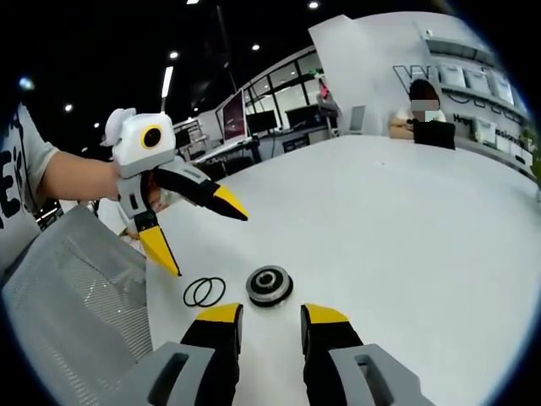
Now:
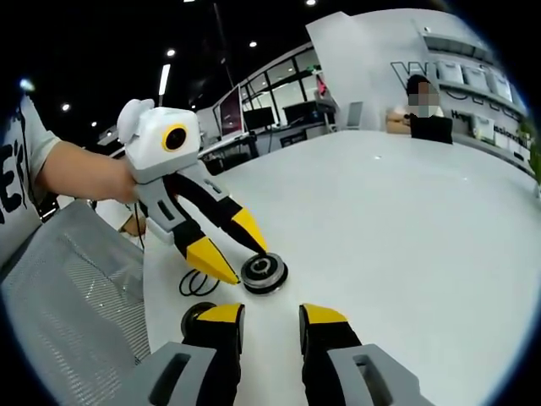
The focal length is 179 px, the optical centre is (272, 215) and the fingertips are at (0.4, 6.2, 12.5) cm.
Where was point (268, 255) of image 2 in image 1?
[273, 268]
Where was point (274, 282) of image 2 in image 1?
[280, 296]
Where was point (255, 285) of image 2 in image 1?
[260, 299]
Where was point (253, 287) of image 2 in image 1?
[258, 300]
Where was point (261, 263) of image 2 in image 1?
[266, 277]
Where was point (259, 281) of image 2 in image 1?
[264, 295]
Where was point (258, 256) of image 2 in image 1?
[263, 269]
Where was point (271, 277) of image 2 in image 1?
[277, 291]
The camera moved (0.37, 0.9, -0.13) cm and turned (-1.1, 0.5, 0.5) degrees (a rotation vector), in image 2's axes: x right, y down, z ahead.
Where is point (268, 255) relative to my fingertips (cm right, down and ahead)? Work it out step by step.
Match in image 1: (273, 268)
Lens distortion: small
With the camera's turn undone = (273, 268) rotated by (1.1, -0.5, -0.5) degrees = (272, 264)
Parallax in y = 264 - 255 = 9 px, too small to triangulate
Depth ≈ 17.3 cm
Right of the camera = (x - centre x) * depth / focal length = (268 - 272) * 17.3 / 179 = -0.4 cm
Down from the camera = (y - centre y) * depth / focal length = (255 - 215) * 17.3 / 179 = 3.9 cm
Offset = (right, down, depth) - fingertips = (-0.4, 3.9, 17.3) - (0.4, 6.2, 12.5) = (-0.8, -2.3, 4.8) cm
Is that point where the fingertips would close? no
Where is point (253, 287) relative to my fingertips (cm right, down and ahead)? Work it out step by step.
Match in image 1: (258, 300)
Lens distortion: small
With the camera's turn undone = (258, 300) rotated by (1.1, -0.5, -0.5) degrees = (257, 296)
Parallax in y = 296 - 287 = 9 px, too small to triangulate
Depth ≈ 15.0 cm
Right of the camera ≈ -1.7 cm
Down from the camera ≈ 6.4 cm
Offset = (right, down, depth) - fingertips = (-1.7, 6.4, 15.0) - (0.4, 6.2, 12.5) = (-2.1, 0.2, 2.5) cm
Is that point where the fingertips would close? no
